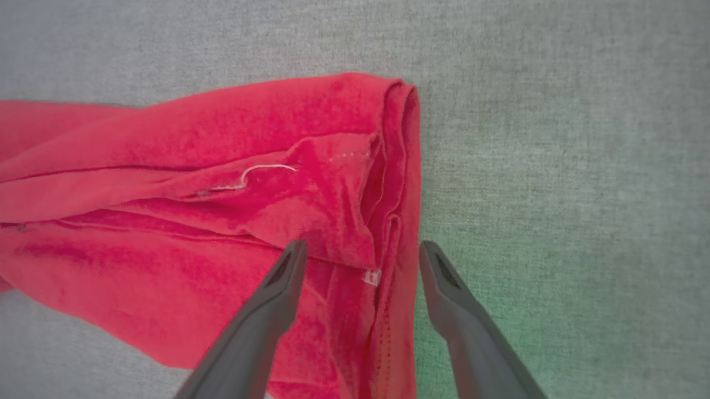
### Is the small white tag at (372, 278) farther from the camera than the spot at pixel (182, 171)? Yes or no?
no

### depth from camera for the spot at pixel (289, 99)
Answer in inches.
4.5 in

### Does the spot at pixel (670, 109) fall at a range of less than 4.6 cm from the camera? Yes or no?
no

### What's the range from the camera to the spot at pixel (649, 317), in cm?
9.1 cm

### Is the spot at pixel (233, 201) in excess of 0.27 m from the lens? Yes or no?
no

